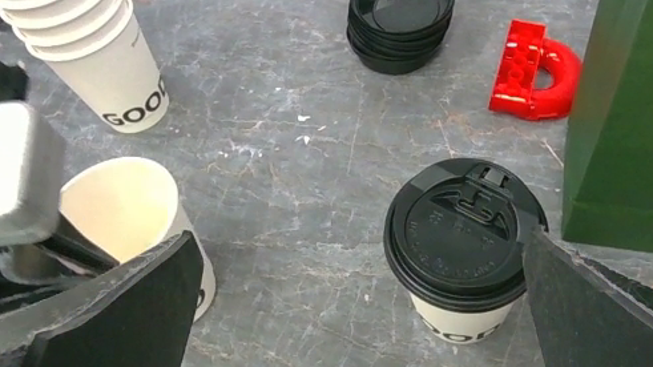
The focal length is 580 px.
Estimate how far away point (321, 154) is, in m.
0.496
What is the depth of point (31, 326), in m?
0.086
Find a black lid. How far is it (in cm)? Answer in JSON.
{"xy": [466, 214], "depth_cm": 31.7}
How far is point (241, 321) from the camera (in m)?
0.420
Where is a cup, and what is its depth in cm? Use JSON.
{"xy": [105, 65], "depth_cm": 45.9}
